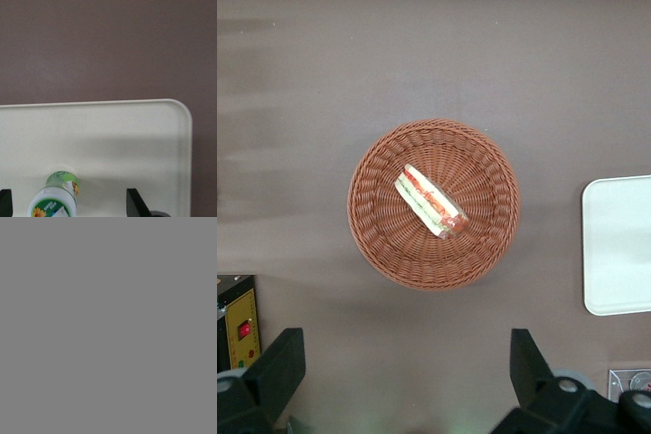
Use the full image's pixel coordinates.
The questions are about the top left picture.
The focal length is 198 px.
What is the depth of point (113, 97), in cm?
29.0
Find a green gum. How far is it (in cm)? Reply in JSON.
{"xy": [54, 211], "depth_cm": 22.1}
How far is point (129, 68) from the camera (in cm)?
28.6
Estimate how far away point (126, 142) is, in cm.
29.2
